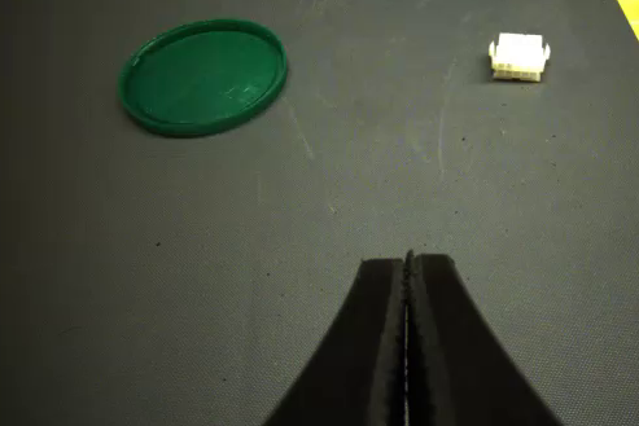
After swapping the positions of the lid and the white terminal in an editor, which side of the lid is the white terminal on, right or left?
left
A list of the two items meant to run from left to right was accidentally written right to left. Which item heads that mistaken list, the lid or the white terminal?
the white terminal
